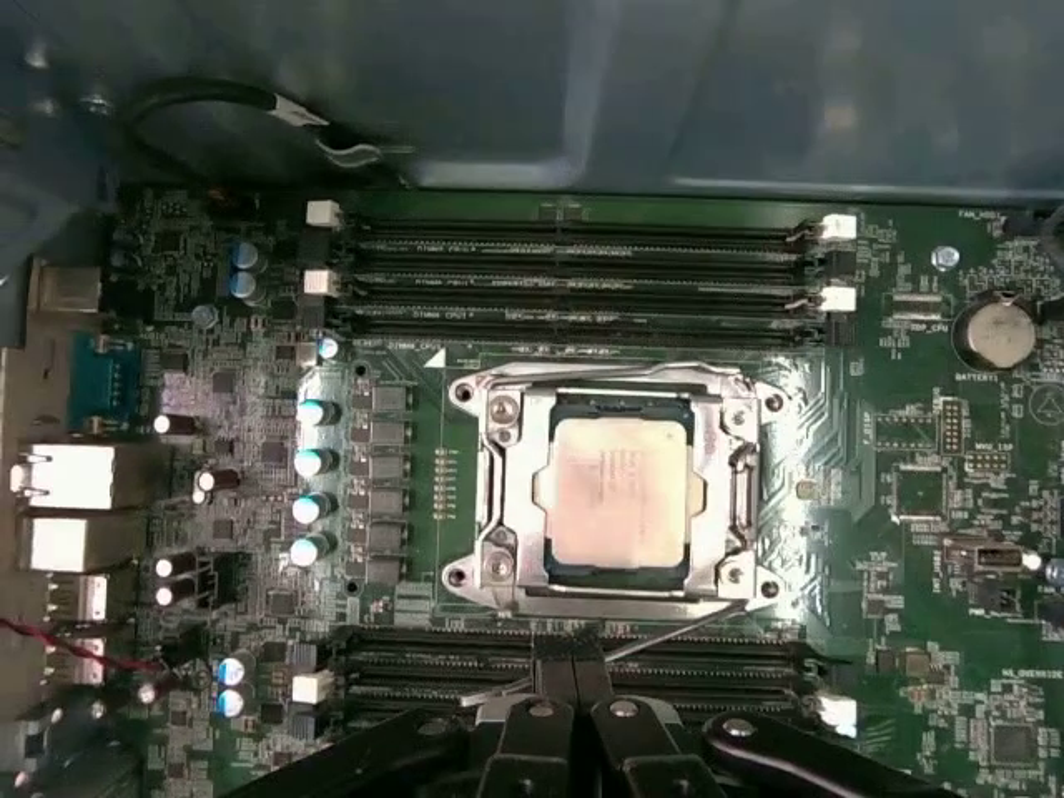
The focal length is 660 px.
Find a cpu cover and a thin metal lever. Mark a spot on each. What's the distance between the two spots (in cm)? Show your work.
Cpu cover: at (727, 481), depth ≈ 19.3 cm
Thin metal lever: at (640, 645), depth ≈ 19.5 cm
Gap across the image ≈ 5.5 cm
Depth gap = 19.5 - 19.3 = 0.2 cm
Straight-line distance = sqrt(gap across the image^2 + depth gap^2) = sqrt(5.5^2 + 0.2^2) = 5.5 cm
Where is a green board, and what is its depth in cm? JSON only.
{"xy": [931, 499], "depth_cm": 19.9}
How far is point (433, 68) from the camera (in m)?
0.145
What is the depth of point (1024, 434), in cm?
19.9
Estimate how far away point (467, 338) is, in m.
0.201
